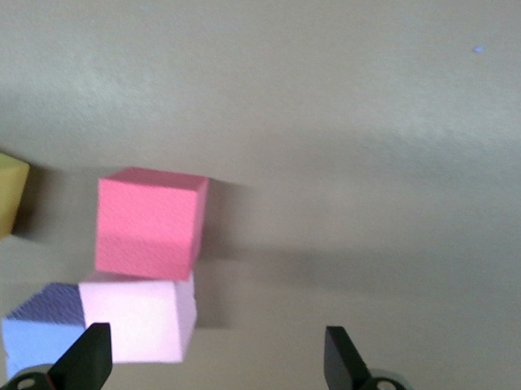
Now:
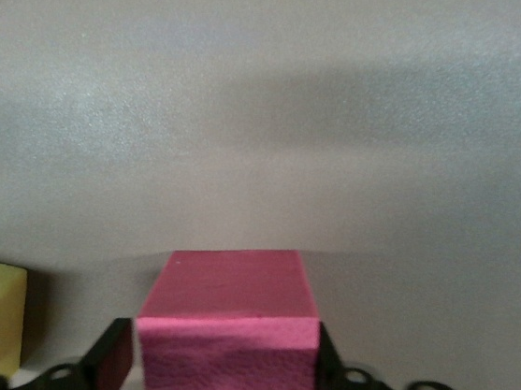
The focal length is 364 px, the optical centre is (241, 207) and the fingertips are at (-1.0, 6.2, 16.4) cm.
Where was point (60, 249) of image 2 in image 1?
[54, 154]
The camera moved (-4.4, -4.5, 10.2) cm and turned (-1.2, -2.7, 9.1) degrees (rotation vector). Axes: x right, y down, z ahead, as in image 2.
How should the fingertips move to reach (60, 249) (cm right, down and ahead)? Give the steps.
Same point in image 1: (54, 154)
Lens distortion: small
Corrected for the turn = (54, 154) rotated by (1.2, 2.7, -9.1) degrees = (68, 176)
Shift in y = 176 - 249 = -73 px
Pixels from centre = 176 - 207 = -31 px
Depth = (focal length * move down - pixels from centre * move ahead) / shift = (364 * (-4.5) - (-31) * 10.2) / (-73) = (-1638 - (-316.2)) / (-73) = -1321.8 / (-73) = 18.1 cm
Right of the camera = (x - centre x) * depth / focal length = (60 - 241) * 18.1 / 364 = -9.0 cm
Down from the camera = (y - centre y) * depth / focal length = (249 - 207) * 18.1 / 364 = 2.1 cm
Offset = (right, down, depth) - fingertips = (-9.0, 2.1, 18.1) - (-1.0, 6.2, 16.4) = (-8.0, -4.1, 1.7) cm
Is that point where the fingertips would close? no
